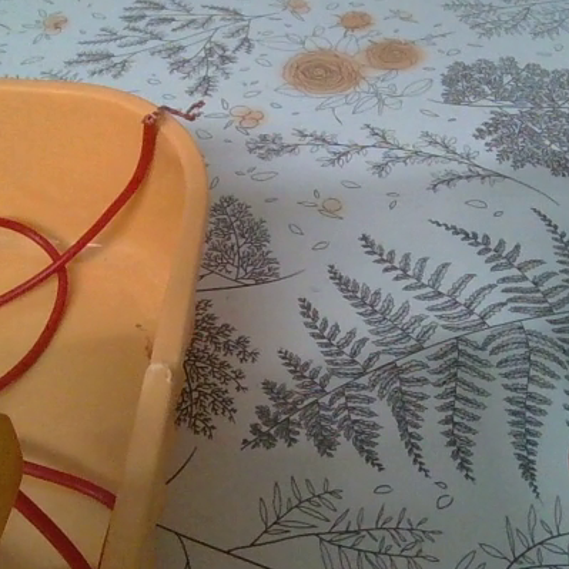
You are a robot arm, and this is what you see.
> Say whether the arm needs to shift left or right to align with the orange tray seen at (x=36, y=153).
left
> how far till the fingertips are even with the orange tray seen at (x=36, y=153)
around 10.1 cm
